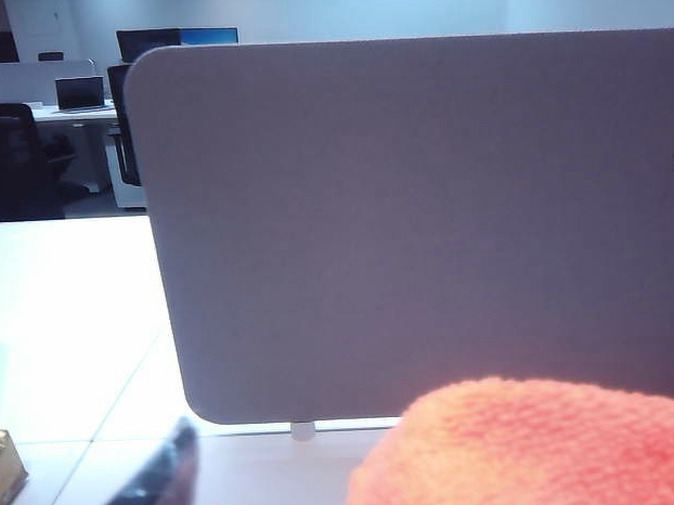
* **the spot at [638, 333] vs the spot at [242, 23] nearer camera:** spot at [638, 333]
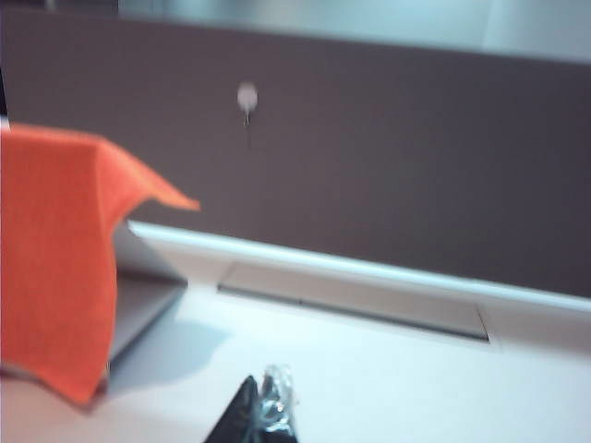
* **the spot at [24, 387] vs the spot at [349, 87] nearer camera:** spot at [24, 387]
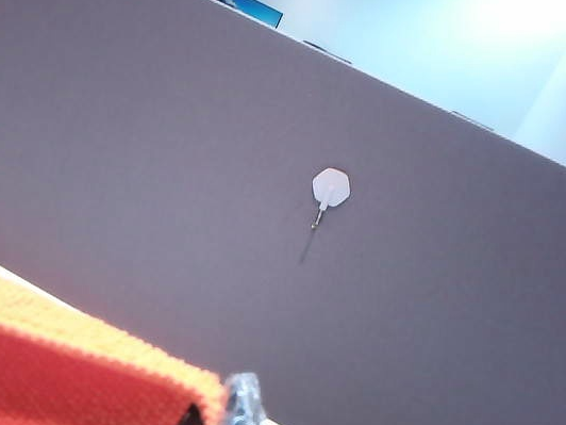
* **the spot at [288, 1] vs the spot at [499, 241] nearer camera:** spot at [499, 241]
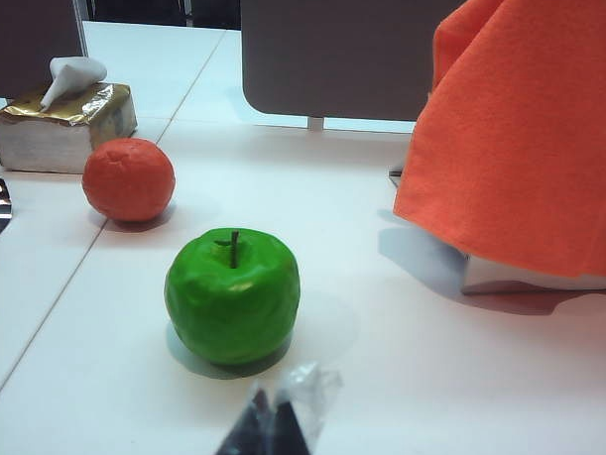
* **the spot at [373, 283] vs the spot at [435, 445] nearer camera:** spot at [435, 445]
